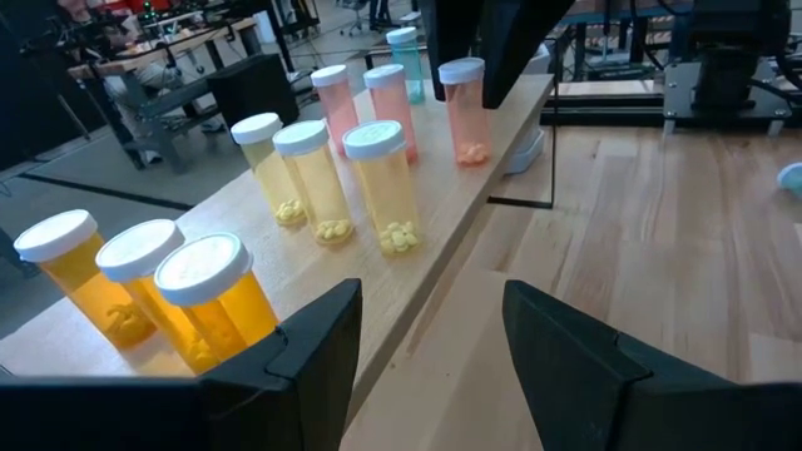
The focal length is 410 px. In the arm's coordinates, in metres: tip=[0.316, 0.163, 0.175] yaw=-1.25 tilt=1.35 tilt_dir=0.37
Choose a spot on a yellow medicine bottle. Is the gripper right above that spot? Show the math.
Yellow medicine bottle: at (59, 244)
Spot straight below the gripper: below the image
Offset right in the image ≈ -0.142 m
Offset up in the image ≈ 0.044 m
Image right, in the arm's axes = (cos(yaw), sin(yaw)) = (cos(-1.25), sin(-1.25)) = (0.315, -0.949)
Image up, in the arm's axes = (-sin(yaw), cos(yaw)) = (0.949, 0.315)
Move = offset right × image right + offset up × image up = -0.142 × (0.315, -0.949) + 0.044 × (0.949, 0.315) = (-0.003, 0.149) m
Target = tip + move = (0.316, 0.163) + (-0.003, 0.149) = (0.313, 0.312) m
Distance to move = √((-0.003)² + 0.149²) = 0.149 m
Lined up (within 0.02 m)? 0.149 ≥ 0.02, so no
